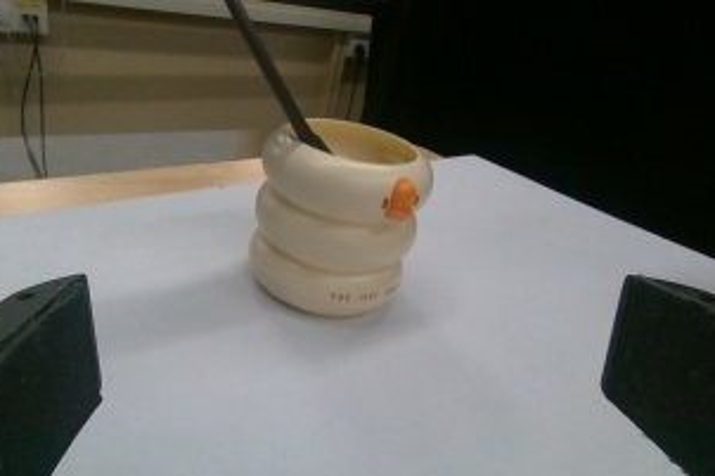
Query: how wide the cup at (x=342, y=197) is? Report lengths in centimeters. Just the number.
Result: 9
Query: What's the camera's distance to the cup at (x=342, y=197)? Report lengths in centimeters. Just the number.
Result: 27
